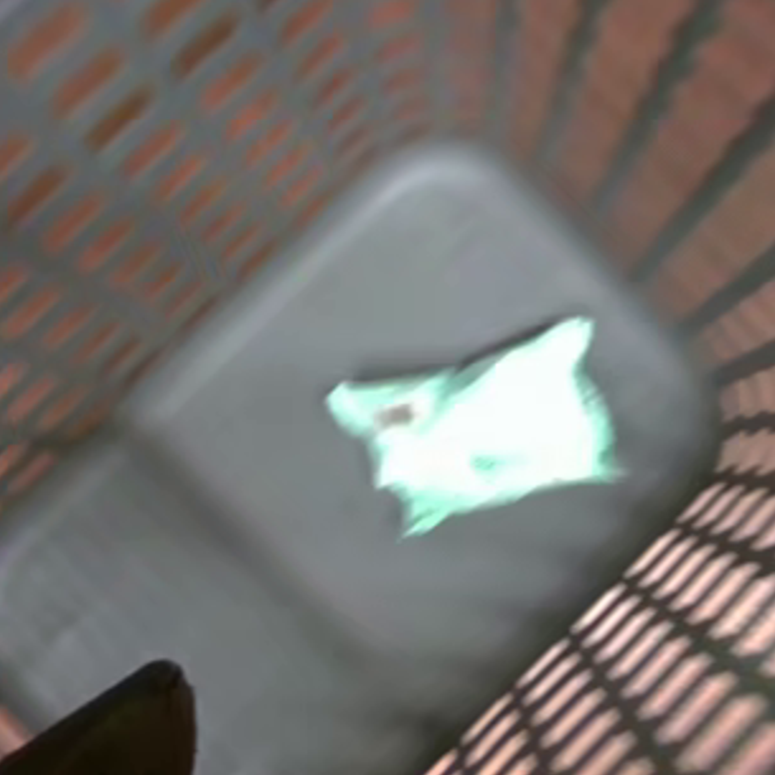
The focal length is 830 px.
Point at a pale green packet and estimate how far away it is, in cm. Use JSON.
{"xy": [486, 430], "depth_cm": 41.5}
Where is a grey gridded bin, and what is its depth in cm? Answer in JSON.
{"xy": [143, 194], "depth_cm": 29.0}
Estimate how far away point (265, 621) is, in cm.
40.7
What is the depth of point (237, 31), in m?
0.26
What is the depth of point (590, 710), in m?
0.31
